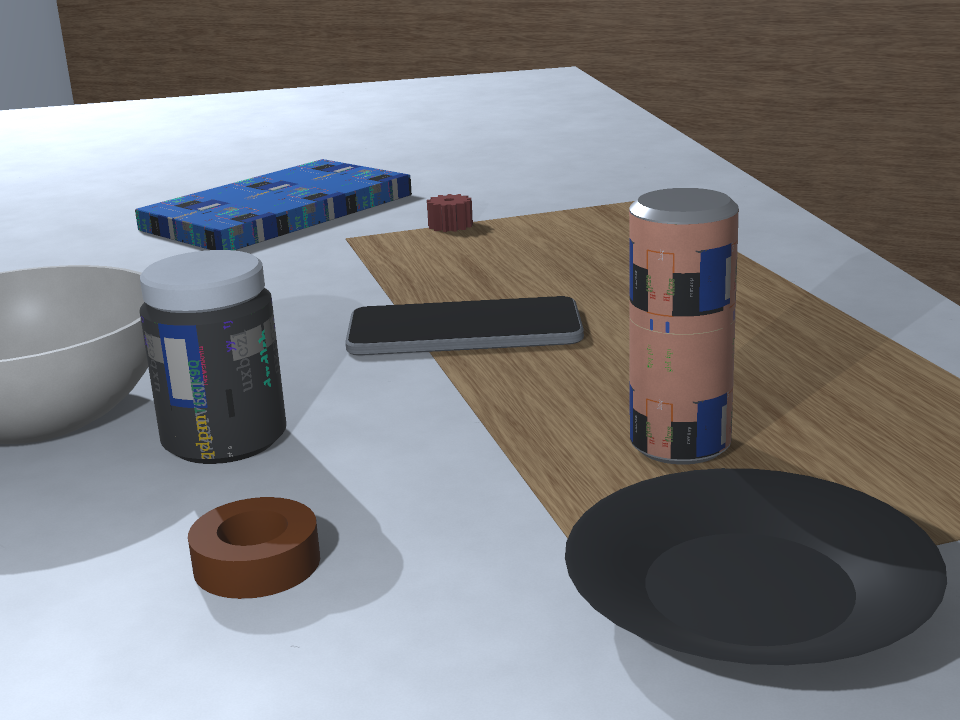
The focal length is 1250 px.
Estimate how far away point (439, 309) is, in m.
0.85
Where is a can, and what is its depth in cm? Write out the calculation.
Location: (682, 323)
Opposite edges: (630, 326), (734, 326)
Apparent size = 734 - 630 = 104 px
True size ≈ 5.1 cm
Depth = focal length * true size / apparent size = 1250 * 5.1 / 104 = 61.3 cm
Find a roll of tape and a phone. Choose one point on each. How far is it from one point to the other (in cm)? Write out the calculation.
Roll of tape: pixel (259, 561), depth ≈ 53.9 cm
Phone: pixel (464, 325), depth ≈ 82.2 cm
Difference in the image plane ≈ 13.9 cm
Depth difference = 82.2 - 53.9 = 28.3 cm
Distance = sqrt(difference in the image plane^2 + depth difference^2) = sqrt(13.9^2 + 28.3^2) = 31.5 cm
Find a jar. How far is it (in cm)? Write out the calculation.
Location: (212, 355)
Opposite edges: (199, 251), (225, 462)
Apparent size = sqrt((225 - 199)^2 + (462 - 251)^2) = 213 px
True size ≈ 11.5 cm
Depth = focal length * true size / apparent size = 1250 * 11.5 / 213 = 67.5 cm
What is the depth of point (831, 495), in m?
0.57
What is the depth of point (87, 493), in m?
0.65
